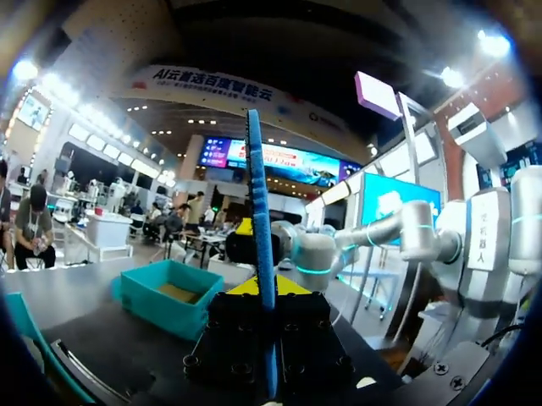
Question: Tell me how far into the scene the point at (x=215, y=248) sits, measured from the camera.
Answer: 3054 mm.

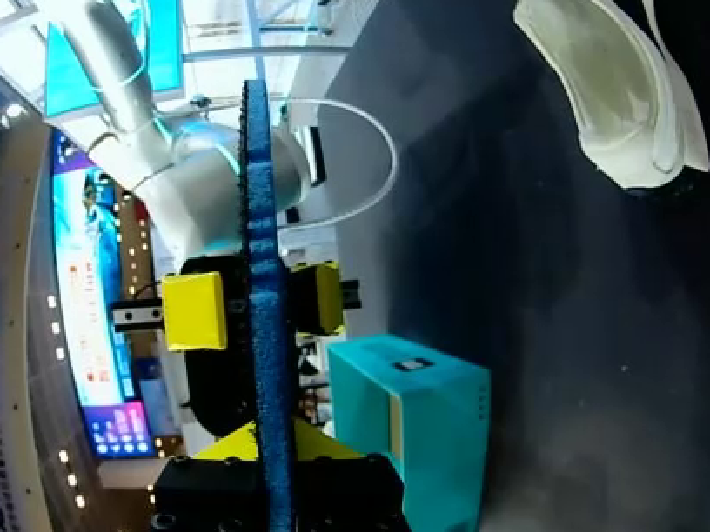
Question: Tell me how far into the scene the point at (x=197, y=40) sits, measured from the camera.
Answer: 3158 mm.

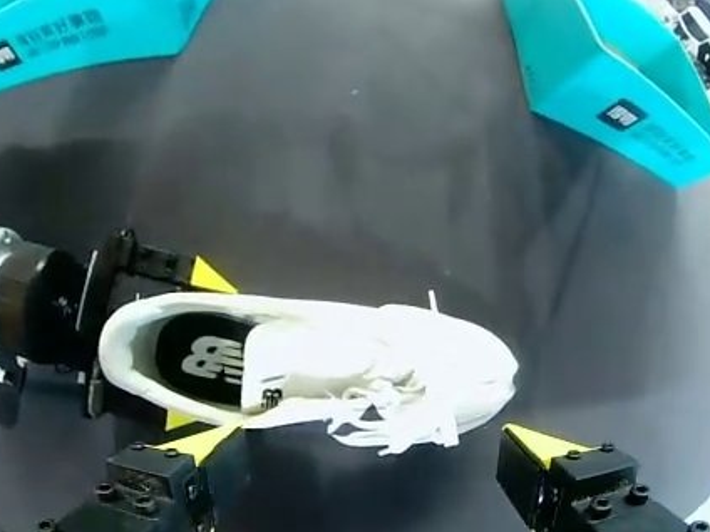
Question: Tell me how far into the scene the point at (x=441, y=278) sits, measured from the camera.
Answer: 303 mm.

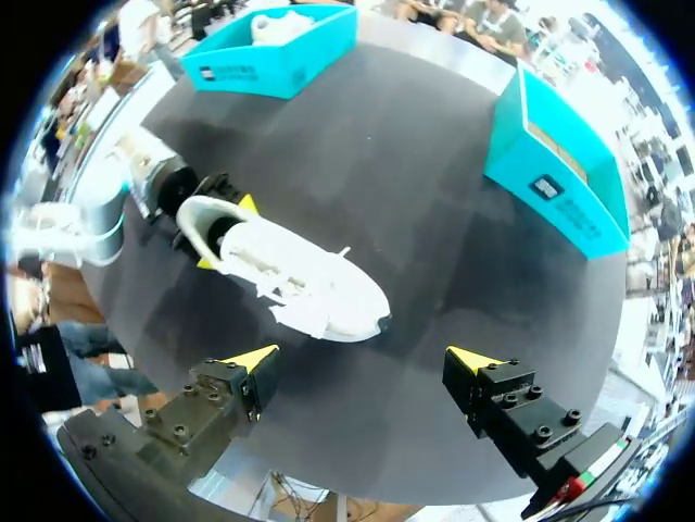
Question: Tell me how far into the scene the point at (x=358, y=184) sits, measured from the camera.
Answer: 338 mm.

